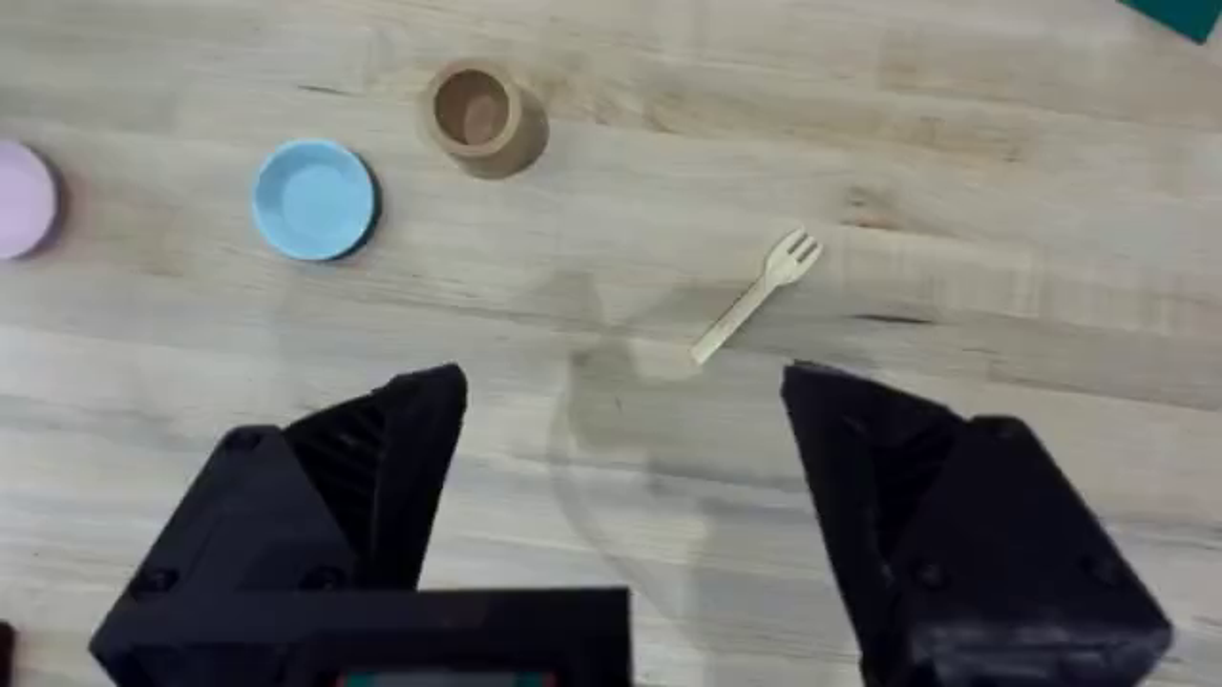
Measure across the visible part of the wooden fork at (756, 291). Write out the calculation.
Real size: about 11.1 cm
Edges: (692, 356), (812, 236)
Apparent size = sqrt((812 - 692)^2 + (356 - 236)^2) = 170 px
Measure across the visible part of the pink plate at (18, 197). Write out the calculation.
Real size: about 6.8 cm
Edges: (30, 147), (30, 252)
Apparent size = 252 - 147 = 105 px
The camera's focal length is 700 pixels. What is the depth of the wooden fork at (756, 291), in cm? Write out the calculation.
Depth = focal length * real size / apparent size = 700 * 11.1 / 170 = 45.7 cm
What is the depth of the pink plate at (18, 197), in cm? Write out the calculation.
Depth = focal length * real size / apparent size = 700 * 6.8 / 105 = 45.3 cm
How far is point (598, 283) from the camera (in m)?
0.462
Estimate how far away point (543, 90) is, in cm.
46.0
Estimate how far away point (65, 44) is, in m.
0.459
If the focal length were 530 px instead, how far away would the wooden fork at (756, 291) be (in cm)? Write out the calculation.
Depth = focal length * real size / apparent size = 530 * 11.1 / 170 = 34.6 cm
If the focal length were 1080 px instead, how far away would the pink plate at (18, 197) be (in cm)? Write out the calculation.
Depth = focal length * real size / apparent size = 1080 * 6.8 / 105 = 69.9 cm
